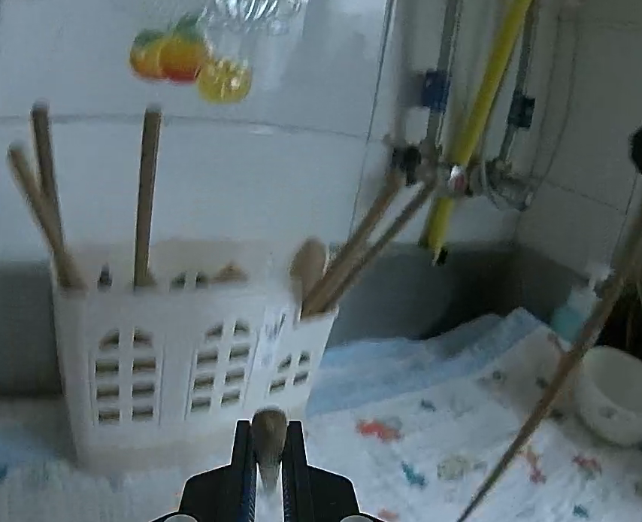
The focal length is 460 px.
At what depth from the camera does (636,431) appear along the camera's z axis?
37.9 cm

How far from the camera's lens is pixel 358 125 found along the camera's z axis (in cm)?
42.8

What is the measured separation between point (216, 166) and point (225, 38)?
0.343 feet

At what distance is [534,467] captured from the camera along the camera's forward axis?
0.356m

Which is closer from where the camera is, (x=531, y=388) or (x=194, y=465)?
(x=194, y=465)

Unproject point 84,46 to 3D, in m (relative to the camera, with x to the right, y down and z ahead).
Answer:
(-0.157, -0.155, 0.267)

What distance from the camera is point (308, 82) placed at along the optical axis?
381mm

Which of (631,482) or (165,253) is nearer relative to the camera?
(165,253)

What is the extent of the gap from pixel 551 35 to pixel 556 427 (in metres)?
0.517

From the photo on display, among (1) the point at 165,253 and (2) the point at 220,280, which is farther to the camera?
(2) the point at 220,280

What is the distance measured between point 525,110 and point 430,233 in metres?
0.191

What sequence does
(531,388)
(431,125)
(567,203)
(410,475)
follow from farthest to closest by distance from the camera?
(567,203) > (531,388) > (431,125) > (410,475)

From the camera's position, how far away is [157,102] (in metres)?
0.315

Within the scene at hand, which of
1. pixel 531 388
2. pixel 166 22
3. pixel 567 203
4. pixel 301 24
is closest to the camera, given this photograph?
pixel 166 22

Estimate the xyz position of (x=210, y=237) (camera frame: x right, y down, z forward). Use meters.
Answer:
(-0.092, -0.021, 0.381)

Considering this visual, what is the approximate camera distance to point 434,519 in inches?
11.31

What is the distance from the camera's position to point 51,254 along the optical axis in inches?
7.60

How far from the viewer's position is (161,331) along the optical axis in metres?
0.245

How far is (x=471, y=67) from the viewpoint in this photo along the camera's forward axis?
1.597ft

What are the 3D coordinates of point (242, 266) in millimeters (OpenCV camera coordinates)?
(-57, 4, 334)

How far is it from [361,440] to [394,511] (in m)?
0.076

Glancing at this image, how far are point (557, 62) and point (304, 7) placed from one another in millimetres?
419

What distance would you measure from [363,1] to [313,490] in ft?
1.348
